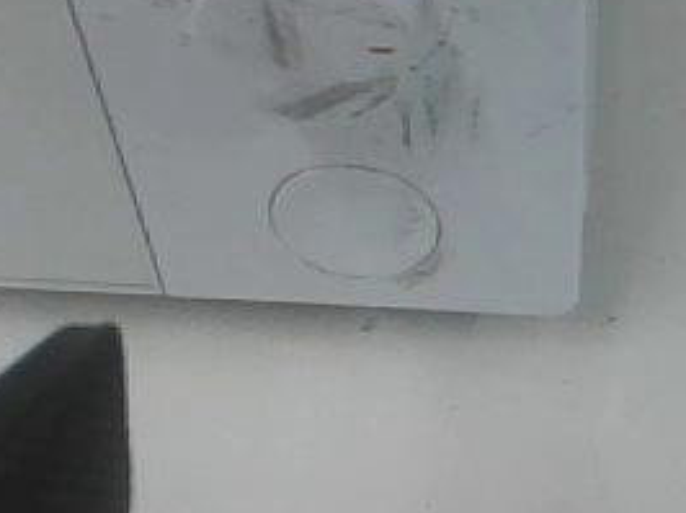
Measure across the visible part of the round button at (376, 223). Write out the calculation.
True span ~ 3.6 cm
Opposite edges: (268, 215), (440, 228)
Apparent span = sqrt((440 - 268)**2 + (228 - 215)**2) = 172 px
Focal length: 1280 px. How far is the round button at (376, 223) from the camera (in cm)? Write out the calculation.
Distance from the camera = focal length * true span / apparent span = 1280 * 3.6 / 172 = 26.8 cm
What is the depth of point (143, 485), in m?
0.276
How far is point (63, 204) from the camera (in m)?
0.272
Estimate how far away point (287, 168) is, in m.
0.257
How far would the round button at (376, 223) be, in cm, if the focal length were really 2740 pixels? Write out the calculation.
Distance from the camera = focal length * true span / apparent span = 2740 * 3.6 / 172 = 57.3 cm
